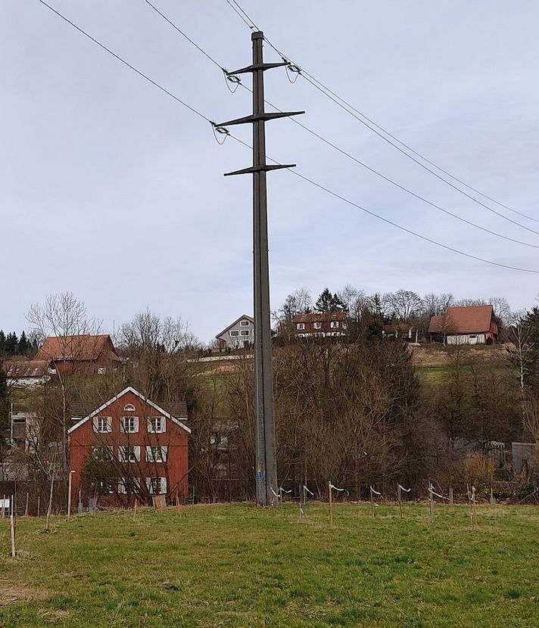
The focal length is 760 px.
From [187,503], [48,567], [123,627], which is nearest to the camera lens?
[123,627]

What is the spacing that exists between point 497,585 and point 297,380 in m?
45.8

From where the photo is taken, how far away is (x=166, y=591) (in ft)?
32.5

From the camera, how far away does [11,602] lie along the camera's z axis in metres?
9.17

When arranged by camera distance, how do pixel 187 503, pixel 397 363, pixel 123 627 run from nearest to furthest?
pixel 123 627 < pixel 187 503 < pixel 397 363

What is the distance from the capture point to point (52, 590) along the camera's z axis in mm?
9891

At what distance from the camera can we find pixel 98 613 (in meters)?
8.67

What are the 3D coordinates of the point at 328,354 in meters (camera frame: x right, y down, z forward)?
(4.56, 3.15, 59.34)

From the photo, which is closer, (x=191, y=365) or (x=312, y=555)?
(x=312, y=555)

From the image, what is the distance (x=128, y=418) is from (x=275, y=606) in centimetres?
3754

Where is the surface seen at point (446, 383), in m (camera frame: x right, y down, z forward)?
(15.35, 6.02, 66.38)

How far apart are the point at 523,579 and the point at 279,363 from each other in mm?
46068

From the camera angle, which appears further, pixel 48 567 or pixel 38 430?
pixel 38 430

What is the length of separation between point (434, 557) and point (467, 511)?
39.1 feet

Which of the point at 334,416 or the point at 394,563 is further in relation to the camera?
the point at 334,416

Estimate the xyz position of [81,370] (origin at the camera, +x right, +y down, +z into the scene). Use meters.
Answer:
(-14.14, 4.24, 57.44)

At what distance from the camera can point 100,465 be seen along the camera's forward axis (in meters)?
42.6

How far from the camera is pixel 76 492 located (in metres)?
42.6

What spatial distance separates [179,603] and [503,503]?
28069 millimetres

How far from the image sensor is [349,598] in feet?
31.5

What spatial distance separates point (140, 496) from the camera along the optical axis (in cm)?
4156

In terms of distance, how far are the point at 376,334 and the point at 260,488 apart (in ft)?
134

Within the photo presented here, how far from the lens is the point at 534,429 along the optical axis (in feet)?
159
